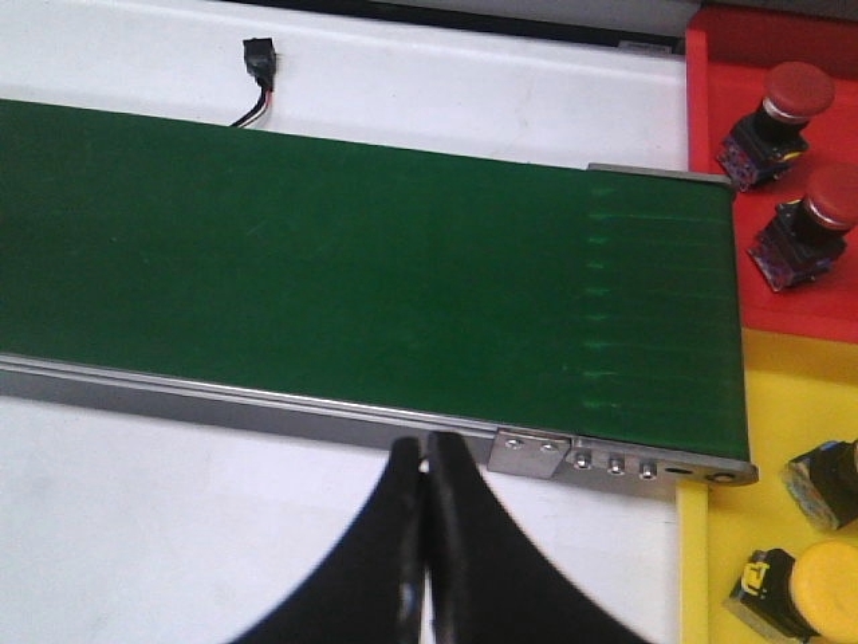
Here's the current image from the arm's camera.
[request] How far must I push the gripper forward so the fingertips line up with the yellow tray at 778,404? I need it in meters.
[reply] 0.228
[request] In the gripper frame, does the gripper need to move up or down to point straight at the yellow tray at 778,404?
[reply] down
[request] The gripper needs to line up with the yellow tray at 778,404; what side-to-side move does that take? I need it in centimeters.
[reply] right: 19.0
